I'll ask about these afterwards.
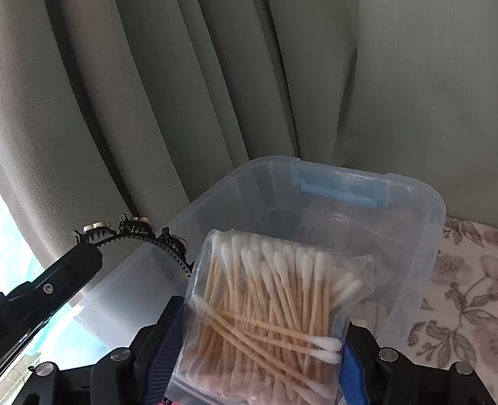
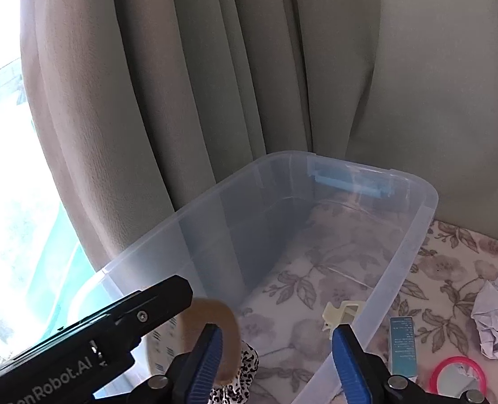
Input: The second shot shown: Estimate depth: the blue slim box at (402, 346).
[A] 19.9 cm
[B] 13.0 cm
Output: [A]
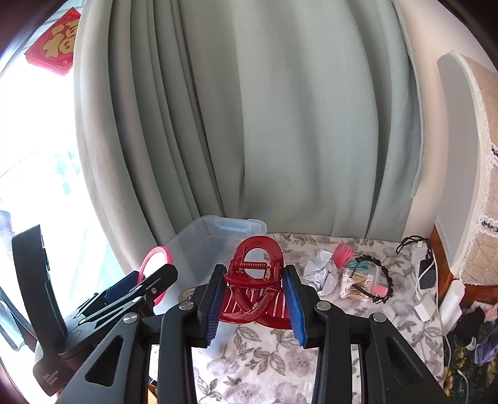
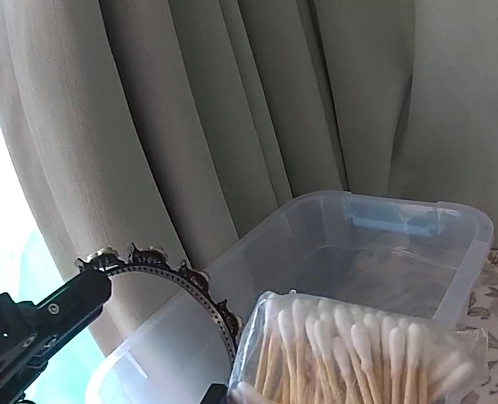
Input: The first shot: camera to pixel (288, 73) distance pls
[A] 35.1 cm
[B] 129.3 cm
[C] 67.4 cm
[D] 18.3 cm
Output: [A]
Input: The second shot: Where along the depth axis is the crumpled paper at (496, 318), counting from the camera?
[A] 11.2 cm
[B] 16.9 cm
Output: [B]
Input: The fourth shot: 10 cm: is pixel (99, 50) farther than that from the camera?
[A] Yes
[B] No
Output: [A]
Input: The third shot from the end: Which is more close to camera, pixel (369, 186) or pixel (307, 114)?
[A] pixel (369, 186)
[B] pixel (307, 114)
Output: [A]
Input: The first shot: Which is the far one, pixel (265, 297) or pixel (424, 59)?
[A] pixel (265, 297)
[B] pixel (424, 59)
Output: [B]
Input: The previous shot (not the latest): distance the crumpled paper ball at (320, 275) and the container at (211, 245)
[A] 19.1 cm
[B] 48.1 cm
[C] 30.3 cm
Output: [C]
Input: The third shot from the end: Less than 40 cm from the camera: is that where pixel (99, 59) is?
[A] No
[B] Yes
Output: [B]
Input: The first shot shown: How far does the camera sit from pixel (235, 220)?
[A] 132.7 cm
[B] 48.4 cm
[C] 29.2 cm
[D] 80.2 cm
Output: [C]
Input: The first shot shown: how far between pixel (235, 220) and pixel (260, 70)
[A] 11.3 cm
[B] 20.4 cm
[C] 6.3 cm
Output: [B]
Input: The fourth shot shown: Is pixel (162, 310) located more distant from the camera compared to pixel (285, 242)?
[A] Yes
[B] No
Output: [B]
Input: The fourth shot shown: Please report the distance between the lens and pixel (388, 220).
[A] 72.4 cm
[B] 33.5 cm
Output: [B]
